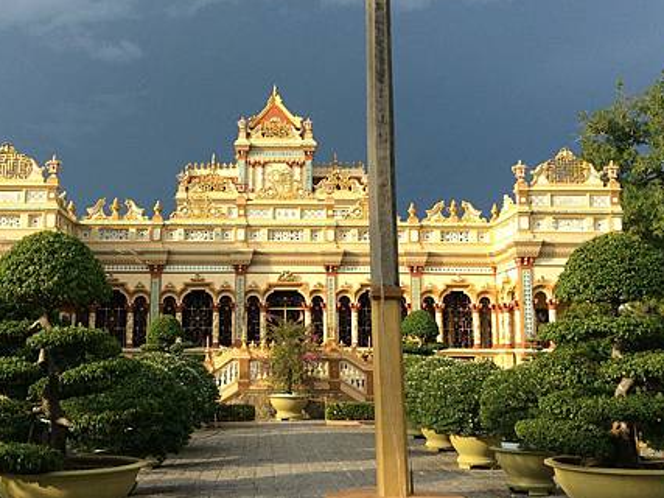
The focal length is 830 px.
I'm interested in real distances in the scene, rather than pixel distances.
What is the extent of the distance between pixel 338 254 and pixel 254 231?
3.69m

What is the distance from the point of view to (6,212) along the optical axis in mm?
31349

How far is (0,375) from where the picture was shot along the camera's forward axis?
895 centimetres

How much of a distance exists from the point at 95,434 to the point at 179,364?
7.04 meters

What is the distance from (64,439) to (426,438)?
10.9 meters

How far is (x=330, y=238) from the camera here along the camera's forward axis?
34.6m

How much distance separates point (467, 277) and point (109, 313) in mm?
15055

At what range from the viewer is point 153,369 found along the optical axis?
11.3 m

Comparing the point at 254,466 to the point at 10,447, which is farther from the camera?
the point at 254,466

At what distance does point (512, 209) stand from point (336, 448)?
18.7m

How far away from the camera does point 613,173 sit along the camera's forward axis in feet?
110

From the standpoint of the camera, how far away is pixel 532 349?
3227 centimetres

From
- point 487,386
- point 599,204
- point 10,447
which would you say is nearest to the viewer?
point 10,447

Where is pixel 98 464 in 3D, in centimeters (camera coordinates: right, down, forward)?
(-272, 251, 960)

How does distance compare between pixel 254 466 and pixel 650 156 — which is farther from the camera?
pixel 650 156

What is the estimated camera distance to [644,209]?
33.5 meters

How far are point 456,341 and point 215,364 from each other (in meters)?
12.7

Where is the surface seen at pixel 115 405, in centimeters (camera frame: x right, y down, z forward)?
(-243, 176, 925)

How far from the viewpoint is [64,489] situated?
837cm

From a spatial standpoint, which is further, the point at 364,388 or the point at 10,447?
the point at 364,388

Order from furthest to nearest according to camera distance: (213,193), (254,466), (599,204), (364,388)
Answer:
1. (213,193)
2. (599,204)
3. (364,388)
4. (254,466)

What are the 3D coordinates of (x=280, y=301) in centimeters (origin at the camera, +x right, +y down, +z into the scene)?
(-215, 217, 3454)

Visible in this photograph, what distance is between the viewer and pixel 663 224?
30817 mm
